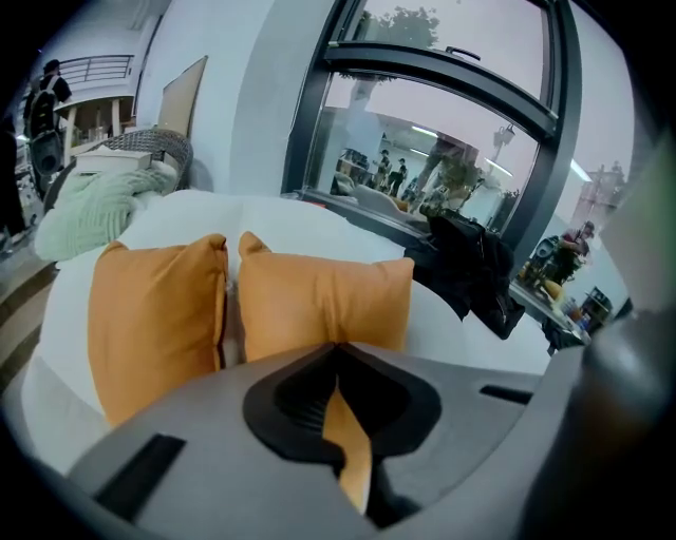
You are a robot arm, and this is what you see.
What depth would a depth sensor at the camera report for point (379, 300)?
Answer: Roughly 0.127m
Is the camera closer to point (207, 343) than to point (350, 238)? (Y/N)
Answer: Y
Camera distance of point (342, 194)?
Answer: Roughly 1.259m
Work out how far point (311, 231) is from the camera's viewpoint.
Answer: Roughly 0.245m
